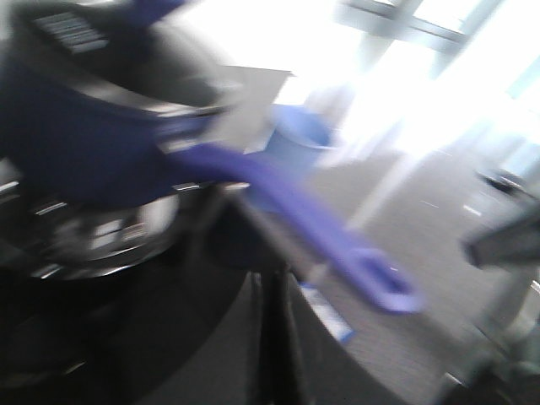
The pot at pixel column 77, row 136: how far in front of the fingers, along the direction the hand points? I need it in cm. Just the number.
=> 14.9
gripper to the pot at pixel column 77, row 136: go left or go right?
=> left
